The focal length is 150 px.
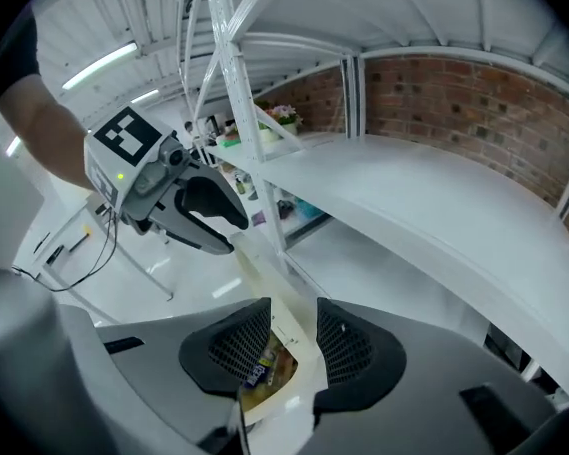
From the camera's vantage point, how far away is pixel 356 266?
58.8 cm

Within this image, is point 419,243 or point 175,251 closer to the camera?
point 419,243

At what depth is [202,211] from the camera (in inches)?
8.46

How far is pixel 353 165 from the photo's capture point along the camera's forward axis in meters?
0.34

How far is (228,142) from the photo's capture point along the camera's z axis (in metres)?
1.09

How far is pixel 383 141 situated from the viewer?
502 millimetres

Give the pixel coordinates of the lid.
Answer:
[261,271]

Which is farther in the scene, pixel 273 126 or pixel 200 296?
pixel 200 296

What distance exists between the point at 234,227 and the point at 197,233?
1.18 metres

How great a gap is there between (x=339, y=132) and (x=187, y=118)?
6585 millimetres

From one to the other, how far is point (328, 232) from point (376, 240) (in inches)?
22.74

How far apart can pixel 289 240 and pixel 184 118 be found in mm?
6829

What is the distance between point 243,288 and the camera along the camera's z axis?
850 mm

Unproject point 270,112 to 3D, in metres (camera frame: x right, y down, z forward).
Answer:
(-0.086, -0.670, 0.751)

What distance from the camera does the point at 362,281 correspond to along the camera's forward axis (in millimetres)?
531

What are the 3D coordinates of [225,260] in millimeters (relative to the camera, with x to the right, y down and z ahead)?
(-423, 236, 1032)

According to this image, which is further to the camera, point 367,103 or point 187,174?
point 367,103

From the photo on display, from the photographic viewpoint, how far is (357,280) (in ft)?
1.77
